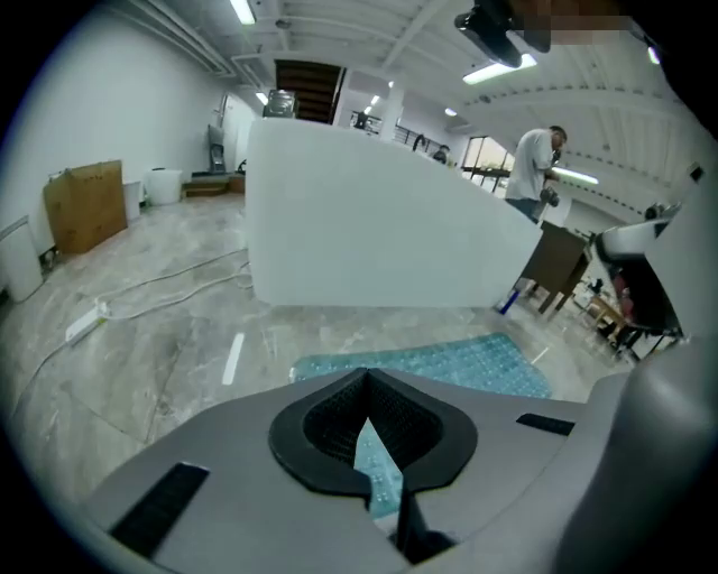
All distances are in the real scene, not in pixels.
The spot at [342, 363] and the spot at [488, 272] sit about 799 millimetres from each other.
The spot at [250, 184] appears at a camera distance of 355 millimetres.
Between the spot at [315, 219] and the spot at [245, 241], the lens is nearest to the spot at [315, 219].
